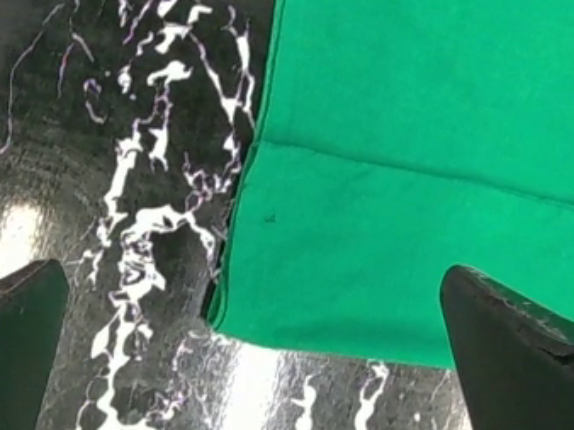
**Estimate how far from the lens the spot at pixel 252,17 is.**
35.5 centimeters

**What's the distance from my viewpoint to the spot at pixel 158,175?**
34.3 centimeters

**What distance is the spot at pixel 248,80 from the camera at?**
35.4 centimeters

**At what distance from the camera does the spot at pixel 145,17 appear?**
34.2 centimeters

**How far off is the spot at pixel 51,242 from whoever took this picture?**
33.0 centimeters

